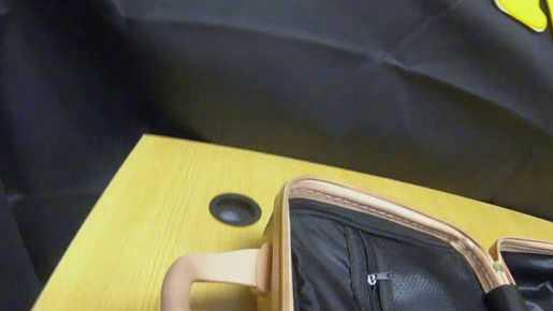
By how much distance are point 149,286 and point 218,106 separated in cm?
28.3

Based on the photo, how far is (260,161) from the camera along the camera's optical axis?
0.43 m

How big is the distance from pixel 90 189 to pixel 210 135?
8.63 inches

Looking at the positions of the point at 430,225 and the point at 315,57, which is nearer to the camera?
the point at 430,225

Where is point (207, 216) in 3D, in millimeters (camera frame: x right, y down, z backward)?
(-62, 62, -299)

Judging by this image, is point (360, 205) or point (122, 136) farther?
point (122, 136)

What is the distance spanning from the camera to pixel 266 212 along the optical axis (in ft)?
1.08

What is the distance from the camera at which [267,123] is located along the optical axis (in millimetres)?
442

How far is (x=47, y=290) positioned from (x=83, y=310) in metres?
0.03

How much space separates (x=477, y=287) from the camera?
24.4 centimetres

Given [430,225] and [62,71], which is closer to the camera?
[430,225]

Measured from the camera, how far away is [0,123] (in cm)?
36.8

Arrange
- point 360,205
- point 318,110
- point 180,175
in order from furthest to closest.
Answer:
point 318,110
point 180,175
point 360,205

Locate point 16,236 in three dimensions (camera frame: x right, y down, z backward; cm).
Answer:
(-39.5, 12.6, -39.5)

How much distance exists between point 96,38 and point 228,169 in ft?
0.84

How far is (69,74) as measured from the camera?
15.20 inches

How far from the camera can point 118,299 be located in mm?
185

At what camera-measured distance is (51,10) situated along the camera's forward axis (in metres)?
0.33

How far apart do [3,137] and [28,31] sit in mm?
182

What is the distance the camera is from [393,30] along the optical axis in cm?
38.7

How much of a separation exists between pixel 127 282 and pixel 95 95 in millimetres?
317

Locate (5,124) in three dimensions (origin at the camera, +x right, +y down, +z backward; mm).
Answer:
(-378, -72, -376)

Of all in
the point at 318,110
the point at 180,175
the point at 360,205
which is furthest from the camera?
the point at 318,110
